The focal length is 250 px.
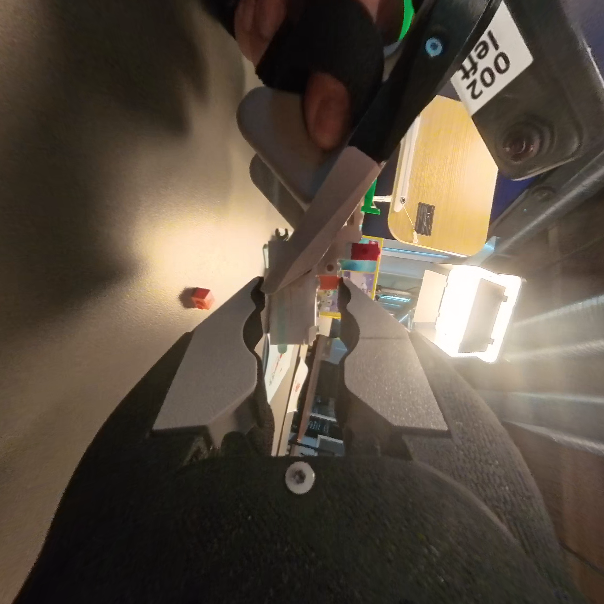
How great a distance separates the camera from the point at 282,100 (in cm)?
9.7

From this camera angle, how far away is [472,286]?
22.44 inches

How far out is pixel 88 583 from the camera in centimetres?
3.8

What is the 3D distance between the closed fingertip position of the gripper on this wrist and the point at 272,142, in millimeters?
74

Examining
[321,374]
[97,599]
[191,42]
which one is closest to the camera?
[97,599]

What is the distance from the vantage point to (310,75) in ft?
0.300

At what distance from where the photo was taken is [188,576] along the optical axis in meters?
0.039

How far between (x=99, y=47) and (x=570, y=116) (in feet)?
0.617

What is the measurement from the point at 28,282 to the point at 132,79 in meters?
0.076

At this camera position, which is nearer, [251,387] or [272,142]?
[251,387]

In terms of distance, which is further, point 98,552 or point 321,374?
point 321,374

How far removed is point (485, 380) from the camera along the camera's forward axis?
134.33 inches

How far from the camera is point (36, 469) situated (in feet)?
0.260

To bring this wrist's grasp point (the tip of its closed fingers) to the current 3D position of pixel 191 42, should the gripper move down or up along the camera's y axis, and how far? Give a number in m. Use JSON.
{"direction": "up", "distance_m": 0.100}

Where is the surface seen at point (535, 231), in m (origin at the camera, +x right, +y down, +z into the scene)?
(2.635, -0.798, 2.863)

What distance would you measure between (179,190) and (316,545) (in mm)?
135

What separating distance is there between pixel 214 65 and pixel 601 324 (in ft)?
9.616

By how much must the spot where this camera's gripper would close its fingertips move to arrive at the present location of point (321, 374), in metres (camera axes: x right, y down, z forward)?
(0.257, 0.972, 3.210)

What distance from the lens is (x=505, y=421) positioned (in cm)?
285.6

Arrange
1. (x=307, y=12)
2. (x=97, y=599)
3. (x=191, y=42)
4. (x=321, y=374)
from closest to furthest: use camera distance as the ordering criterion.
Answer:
1. (x=97, y=599)
2. (x=307, y=12)
3. (x=191, y=42)
4. (x=321, y=374)

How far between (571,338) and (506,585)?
10.196 ft

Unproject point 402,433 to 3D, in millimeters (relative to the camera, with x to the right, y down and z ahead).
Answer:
(25, 32, 62)

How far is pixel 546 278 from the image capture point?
2888 mm

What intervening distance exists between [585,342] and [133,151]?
3052 millimetres

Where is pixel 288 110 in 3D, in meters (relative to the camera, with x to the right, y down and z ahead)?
(-0.005, -0.074, 0.098)

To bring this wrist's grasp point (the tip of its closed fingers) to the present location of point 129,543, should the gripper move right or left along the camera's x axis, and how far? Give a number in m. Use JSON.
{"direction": "left", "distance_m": 0.028}

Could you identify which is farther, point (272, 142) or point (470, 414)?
point (272, 142)
